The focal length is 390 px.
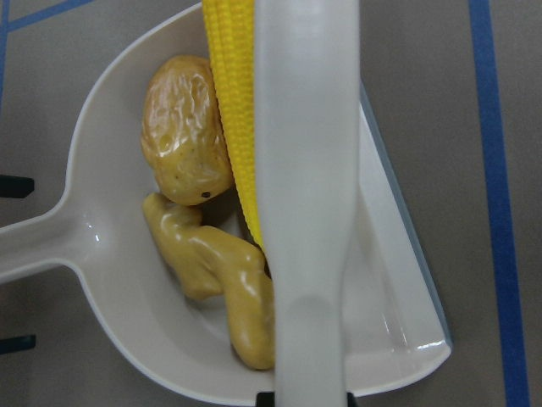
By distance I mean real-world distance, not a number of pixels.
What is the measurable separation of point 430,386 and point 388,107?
150 millimetres

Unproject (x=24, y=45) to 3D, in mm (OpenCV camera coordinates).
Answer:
(-223, -141, 351)

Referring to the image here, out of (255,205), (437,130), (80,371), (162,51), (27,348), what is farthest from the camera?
(27,348)

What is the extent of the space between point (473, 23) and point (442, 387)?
191mm

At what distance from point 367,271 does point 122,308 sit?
0.446ft

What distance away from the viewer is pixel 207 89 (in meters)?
0.214

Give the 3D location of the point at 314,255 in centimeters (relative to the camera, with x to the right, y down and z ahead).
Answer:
(1.2, 1.6, 11.5)

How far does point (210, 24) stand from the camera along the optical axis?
0.581ft

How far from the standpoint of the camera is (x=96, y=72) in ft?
1.026

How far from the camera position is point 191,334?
0.233 meters

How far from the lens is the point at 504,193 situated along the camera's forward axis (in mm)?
196

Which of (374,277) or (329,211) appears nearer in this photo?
(329,211)

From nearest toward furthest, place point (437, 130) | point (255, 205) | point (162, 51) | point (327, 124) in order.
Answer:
point (327, 124)
point (255, 205)
point (437, 130)
point (162, 51)

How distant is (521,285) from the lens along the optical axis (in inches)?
7.43

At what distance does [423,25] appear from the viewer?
0.723 feet

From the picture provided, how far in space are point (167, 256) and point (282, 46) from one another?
161mm

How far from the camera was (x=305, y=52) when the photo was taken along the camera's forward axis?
0.111 m

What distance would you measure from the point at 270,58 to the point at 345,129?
0.098 ft

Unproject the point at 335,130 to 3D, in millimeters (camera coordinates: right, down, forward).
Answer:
(18, -21, 113)

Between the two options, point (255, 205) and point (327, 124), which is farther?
point (255, 205)

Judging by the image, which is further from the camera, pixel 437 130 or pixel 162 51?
pixel 162 51

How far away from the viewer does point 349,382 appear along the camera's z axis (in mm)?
201
